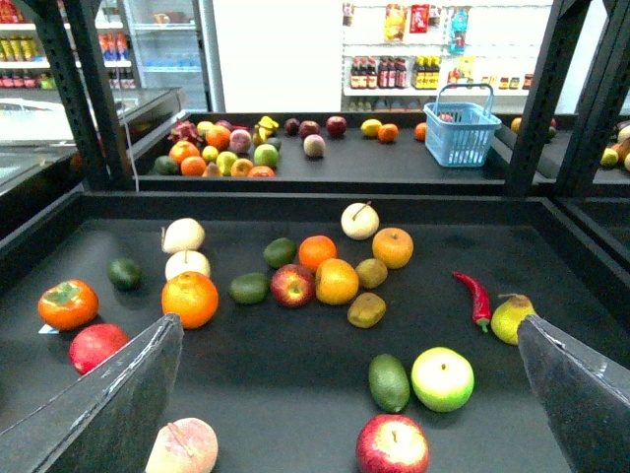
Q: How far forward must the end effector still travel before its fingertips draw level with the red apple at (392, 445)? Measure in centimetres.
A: 20.4 cm
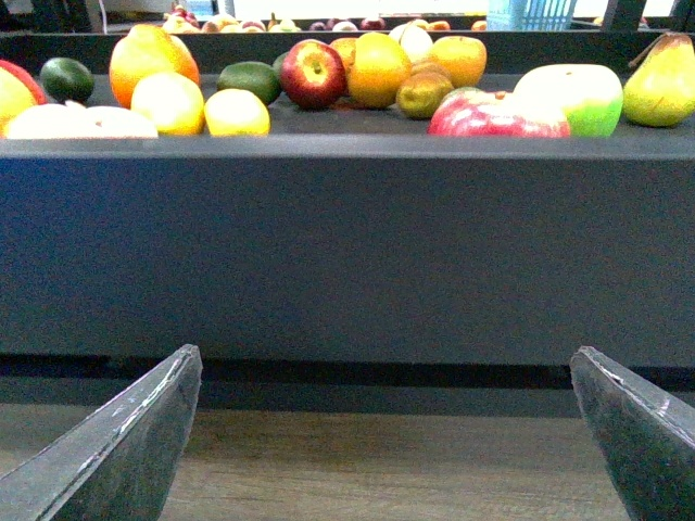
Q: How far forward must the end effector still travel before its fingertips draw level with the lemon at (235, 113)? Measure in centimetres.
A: 36.9 cm
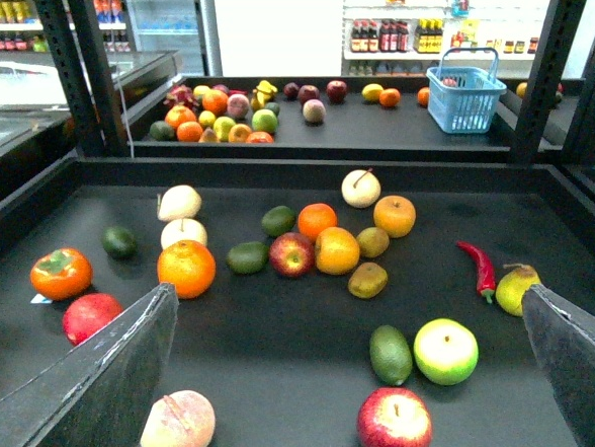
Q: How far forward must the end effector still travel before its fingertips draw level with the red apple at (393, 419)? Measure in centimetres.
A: 20.4 cm
